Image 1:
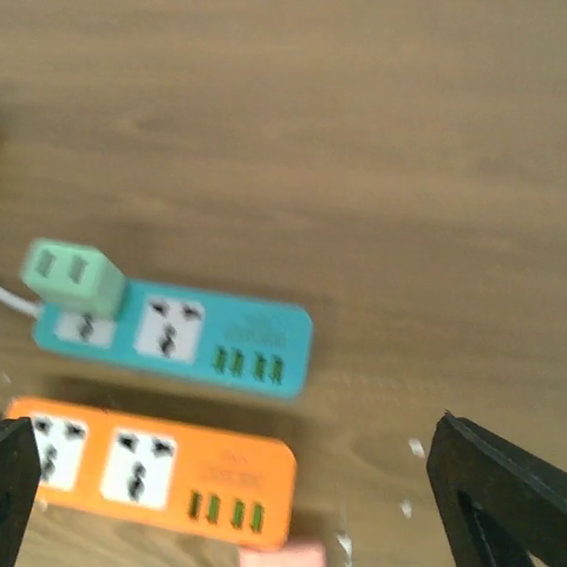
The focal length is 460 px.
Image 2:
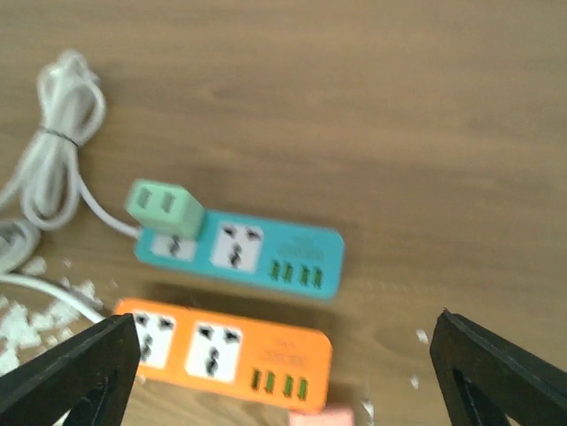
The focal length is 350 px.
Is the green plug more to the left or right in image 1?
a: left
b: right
a
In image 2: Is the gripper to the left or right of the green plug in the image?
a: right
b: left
a
